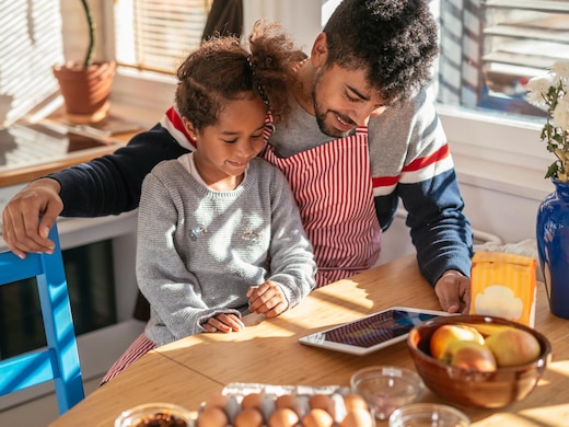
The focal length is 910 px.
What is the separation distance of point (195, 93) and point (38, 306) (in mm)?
1012

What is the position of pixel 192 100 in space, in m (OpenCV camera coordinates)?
(-0.17, -0.21, 1.70)

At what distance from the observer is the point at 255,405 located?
109cm

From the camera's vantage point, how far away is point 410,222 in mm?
1857

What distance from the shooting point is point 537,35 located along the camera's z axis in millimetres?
2090

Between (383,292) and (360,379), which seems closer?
(360,379)

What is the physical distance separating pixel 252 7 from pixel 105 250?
79 cm

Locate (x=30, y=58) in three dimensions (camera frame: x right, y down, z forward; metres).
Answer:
(-0.80, -0.49, 2.85)

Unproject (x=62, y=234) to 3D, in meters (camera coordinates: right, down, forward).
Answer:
(-0.56, 0.05, 2.30)

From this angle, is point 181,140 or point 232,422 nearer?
point 232,422

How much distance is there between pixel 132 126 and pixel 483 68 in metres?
1.05

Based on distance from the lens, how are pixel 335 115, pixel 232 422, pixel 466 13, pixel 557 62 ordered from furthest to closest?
pixel 466 13, pixel 335 115, pixel 557 62, pixel 232 422

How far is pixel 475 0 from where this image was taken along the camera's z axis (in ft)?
7.19

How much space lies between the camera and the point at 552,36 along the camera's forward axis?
207cm

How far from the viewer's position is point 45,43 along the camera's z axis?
2.88 m

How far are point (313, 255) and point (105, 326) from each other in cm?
99

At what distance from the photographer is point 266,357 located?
4.46 ft

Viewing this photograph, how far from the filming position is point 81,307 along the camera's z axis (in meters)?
2.55

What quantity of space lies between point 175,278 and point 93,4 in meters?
1.63

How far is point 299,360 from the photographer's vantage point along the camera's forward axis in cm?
135

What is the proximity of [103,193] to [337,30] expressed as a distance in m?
0.55

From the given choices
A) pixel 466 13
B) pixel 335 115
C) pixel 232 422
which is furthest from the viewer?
pixel 466 13

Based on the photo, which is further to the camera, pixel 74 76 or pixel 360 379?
pixel 74 76
